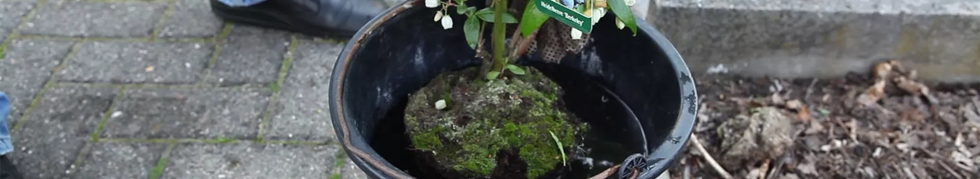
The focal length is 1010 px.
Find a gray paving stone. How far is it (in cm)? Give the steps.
Pixel: (188, 114)
Endpoints: (106, 122), (265, 108)
Size in the image = √((265 − 106)² + (122 − 108)²) = 160 px
Actual size ≈ 19.5 cm
Depth = focal length × actual size ÷ size in the image = 1010 × 19.5 ÷ 160 = 123.1 cm
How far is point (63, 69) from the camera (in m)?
1.312
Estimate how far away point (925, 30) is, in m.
1.234
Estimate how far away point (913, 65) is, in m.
1.283
